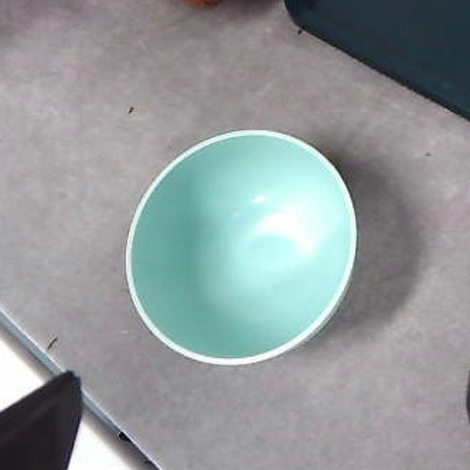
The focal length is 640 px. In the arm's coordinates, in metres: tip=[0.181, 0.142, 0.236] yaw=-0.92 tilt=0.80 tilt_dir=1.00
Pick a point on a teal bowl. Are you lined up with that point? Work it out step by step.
Teal bowl: pixel (242, 238)
Going straight down, the gripper lands at: (417, 451)
Gap right in the picture ≈ -0.089 m
Gap up in the picture ≈ 0.116 m
Picture right, in the arm's axes = (cos(yaw), sin(yaw)) = (cos(-0.92), sin(-0.92)) = (0.606, -0.796)
Picture up, in the arm's axes = (-sin(yaw), cos(yaw)) = (0.796, 0.606)
Move = gap right × picture right + gap up × picture up = -0.089 × (0.606, -0.796) + 0.116 × (0.796, 0.606) = (0.038, 0.141) m
New position = tip + move = (0.181, 0.142) + (0.038, 0.141) = (0.219, 0.283) m
Length of the move = √(0.038² + 0.141²) = 0.146 m
Lined up (within 0.02 m)? 0.146 ≥ 0.02, so no
